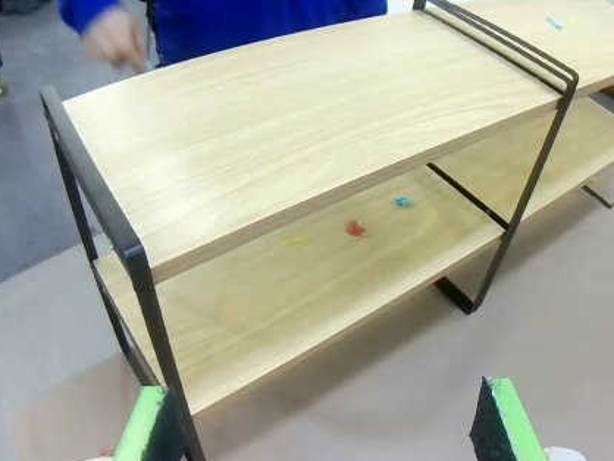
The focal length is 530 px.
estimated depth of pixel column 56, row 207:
189.0 cm
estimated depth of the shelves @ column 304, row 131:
37.2 cm
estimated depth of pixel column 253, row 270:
52.2 cm
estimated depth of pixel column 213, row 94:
39.9 cm
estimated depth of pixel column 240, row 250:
53.9 cm
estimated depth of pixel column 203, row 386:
43.3 cm
